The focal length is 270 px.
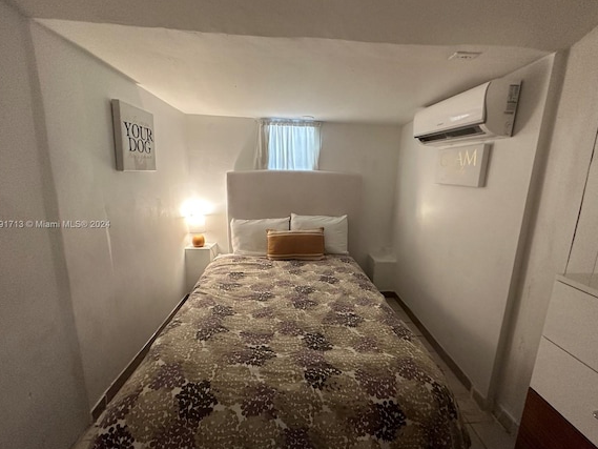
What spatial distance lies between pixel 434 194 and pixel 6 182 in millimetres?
2583

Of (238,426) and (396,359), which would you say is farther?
(396,359)

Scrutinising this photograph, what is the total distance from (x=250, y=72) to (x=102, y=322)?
1.74m

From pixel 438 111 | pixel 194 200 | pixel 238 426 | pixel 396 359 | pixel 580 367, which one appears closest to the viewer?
pixel 580 367

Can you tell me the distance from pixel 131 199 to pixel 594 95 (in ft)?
8.62

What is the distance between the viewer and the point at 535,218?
137 cm

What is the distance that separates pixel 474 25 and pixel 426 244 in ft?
5.76

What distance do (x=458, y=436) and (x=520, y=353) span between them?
67 centimetres

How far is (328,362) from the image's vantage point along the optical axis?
1.19m

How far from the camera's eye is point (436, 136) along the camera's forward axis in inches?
80.0

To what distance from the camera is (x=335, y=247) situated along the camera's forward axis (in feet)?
9.02

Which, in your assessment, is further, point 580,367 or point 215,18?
point 215,18

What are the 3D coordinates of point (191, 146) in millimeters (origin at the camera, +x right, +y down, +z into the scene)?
(-1196, -877, 3107)

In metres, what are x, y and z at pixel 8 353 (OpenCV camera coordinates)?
(-1.13, 0.51, 1.11)

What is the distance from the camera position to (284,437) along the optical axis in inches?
39.6

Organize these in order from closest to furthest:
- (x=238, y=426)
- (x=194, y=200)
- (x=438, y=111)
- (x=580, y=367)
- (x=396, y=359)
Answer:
(x=580, y=367)
(x=238, y=426)
(x=396, y=359)
(x=438, y=111)
(x=194, y=200)

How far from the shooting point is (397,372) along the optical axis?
1.13 meters

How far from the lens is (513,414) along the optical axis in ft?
4.78

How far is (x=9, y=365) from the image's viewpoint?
1120mm

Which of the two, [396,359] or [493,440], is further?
[493,440]

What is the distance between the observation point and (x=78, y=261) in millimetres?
1470

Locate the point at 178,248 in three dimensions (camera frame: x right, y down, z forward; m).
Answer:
(-1.23, 0.25, 2.84)

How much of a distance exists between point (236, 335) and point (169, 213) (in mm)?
1709
